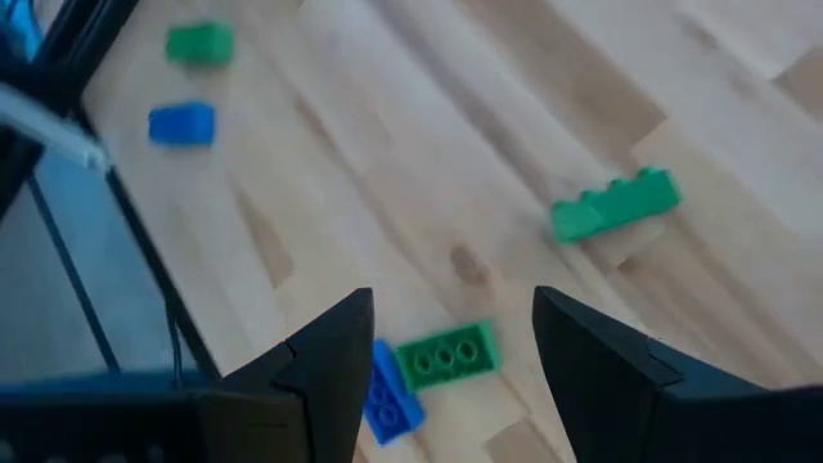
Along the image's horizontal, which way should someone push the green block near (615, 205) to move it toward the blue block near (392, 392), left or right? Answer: left
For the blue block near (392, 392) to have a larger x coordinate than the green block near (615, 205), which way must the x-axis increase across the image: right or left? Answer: left
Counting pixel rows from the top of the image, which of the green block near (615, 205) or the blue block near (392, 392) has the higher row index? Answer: the blue block
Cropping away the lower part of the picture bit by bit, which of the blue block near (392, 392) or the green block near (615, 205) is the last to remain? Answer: the green block
